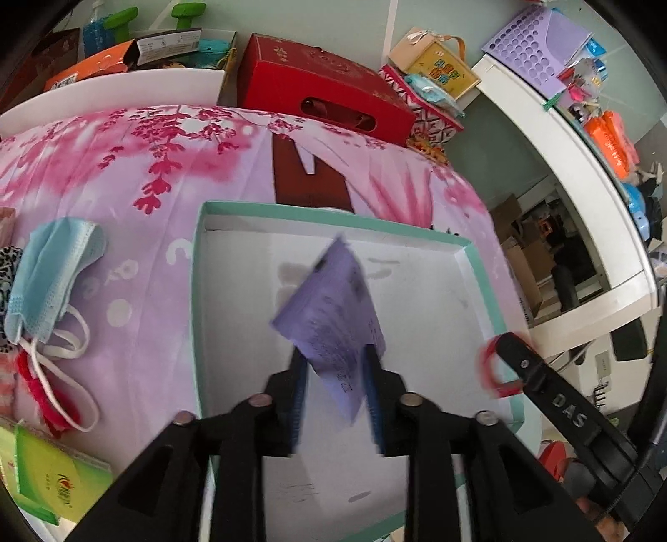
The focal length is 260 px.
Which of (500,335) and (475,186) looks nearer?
(500,335)

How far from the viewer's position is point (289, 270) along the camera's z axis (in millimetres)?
187

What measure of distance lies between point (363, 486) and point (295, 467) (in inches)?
2.16

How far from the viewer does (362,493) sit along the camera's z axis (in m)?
0.138

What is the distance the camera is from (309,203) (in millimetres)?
227

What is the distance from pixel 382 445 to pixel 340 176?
0.848ft

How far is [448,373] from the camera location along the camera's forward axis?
0.217 meters

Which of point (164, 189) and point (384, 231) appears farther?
point (384, 231)

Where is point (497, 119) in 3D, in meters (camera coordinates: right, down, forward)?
(0.665, -0.675, 0.704)

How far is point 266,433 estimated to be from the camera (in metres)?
0.067

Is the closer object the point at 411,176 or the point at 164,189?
the point at 164,189

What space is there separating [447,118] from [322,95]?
0.347 meters

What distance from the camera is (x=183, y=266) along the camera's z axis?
0.154m

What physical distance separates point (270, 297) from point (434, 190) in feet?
1.014

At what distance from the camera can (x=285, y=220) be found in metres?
0.186

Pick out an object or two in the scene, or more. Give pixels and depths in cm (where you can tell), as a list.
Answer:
- purple paper packet (329, 308): 11.2 cm
- pink floral cloth (138, 167): 15.8 cm
- green packet (54, 475)
- blue face mask (51, 274)

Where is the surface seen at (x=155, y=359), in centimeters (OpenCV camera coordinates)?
(-10.5, 4.3, 12.2)

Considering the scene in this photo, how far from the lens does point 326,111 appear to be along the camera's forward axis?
35.8 centimetres
